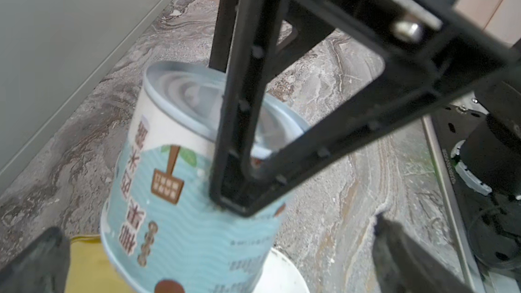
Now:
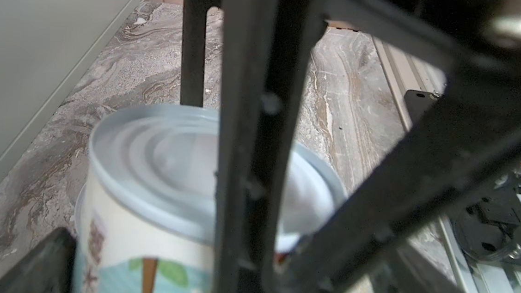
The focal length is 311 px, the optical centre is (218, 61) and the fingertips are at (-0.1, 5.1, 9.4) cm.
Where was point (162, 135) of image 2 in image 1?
[192, 83]
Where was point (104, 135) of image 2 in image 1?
[153, 72]
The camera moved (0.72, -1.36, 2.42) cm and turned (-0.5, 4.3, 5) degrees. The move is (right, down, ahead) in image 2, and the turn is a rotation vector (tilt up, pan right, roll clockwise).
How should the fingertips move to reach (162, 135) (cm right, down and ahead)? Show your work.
Same point in image 1: (192, 83)
Lens distortion: small
Corrected for the turn = (192, 83) rotated by (0.5, -4.3, -5) degrees = (170, 84)
Parallax in y = 84 - 135 = -51 px
Pixels from centre = 84 - 61 = 23 px
Depth = (focal length * move down - pixels from centre * move ahead) / parallax = (311 * (-1.36) - 23 * 2.42) / (-51) = (-422.96 - 55.66) / (-51) = -478.62 / (-51) = 9.4 cm
Right of the camera = (x - centre x) * depth / focal length = (162 - 218) * 9.4 / 311 = -1.7 cm
Down from the camera = (y - centre y) * depth / focal length = (135 - 61) * 9.4 / 311 = 2.2 cm
From the fingertips = (right, down, depth) - fingertips = (-1.7, 2.2, 9.4) - (-0.1, 5.1, 9.4) = (-1.6, -2.9, 0.0) cm
If I closed now, would that point be between the fingertips? no
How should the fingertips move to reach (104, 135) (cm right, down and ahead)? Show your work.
Same point in image 1: (153, 72)
Lens distortion: small
Corrected for the turn = (153, 72) rotated by (0.5, -4.3, -5) degrees = (129, 76)
Parallax in y = 76 - 135 = -59 px
Pixels from centre = 76 - 61 = 15 px
Depth = (focal length * move down - pixels from centre * move ahead) / parallax = (311 * (-1.36) - 15 * 2.42) / (-59) = (-422.96 - 36.3) / (-59) = -459.26 / (-59) = 7.8 cm
Right of the camera: about -2.8 cm
Down from the camera: about 1.7 cm
From the fingertips = (right, down, depth) - fingertips = (-2.8, 1.7, 7.8) - (-0.1, 5.1, 9.4) = (-2.7, -3.4, -1.6) cm
If I closed now, would that point be between the fingertips? no
